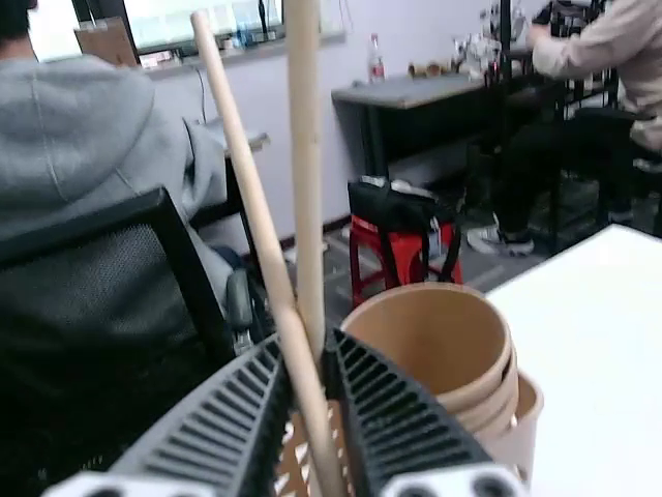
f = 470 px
The distance from the camera to the spot at pixel (256,116) is 7 ft.
In terms of distance to the camera, between the spot at pixel (432,429) and the cups near (434,342) the larger belongs to the cups near (434,342).
